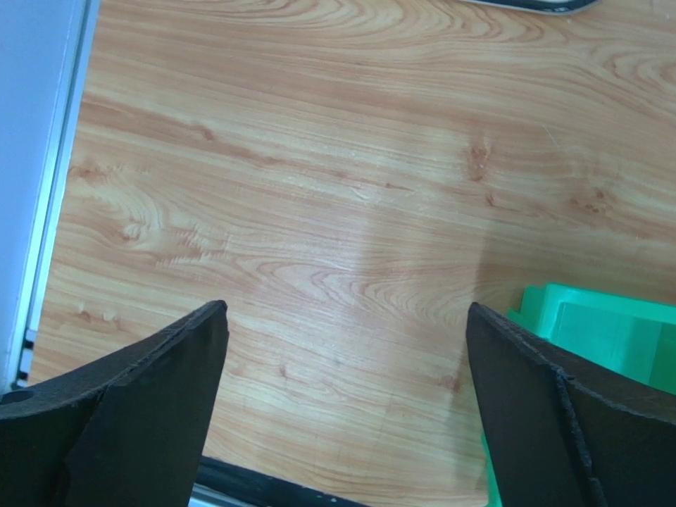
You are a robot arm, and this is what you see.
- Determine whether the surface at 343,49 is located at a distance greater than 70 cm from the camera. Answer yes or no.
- No
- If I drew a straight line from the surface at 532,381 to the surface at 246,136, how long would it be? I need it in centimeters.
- 31 cm
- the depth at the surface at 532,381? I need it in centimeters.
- 9 cm
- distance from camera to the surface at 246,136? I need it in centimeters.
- 36 cm
